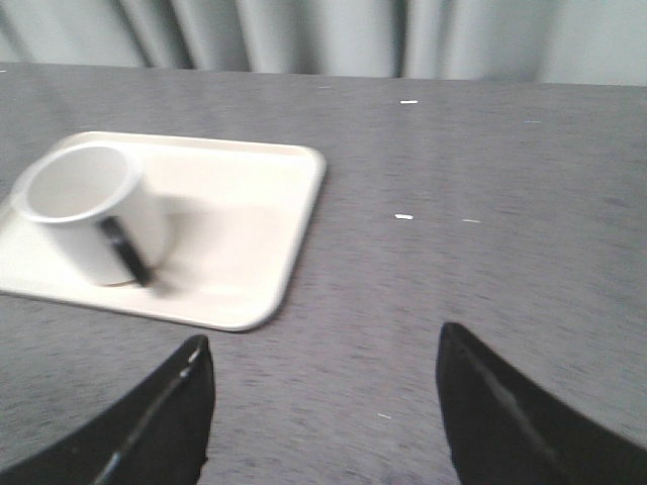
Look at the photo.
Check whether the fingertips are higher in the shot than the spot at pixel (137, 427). yes
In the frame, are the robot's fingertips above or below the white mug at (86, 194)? below
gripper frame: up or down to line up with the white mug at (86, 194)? down
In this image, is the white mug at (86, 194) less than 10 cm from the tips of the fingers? no
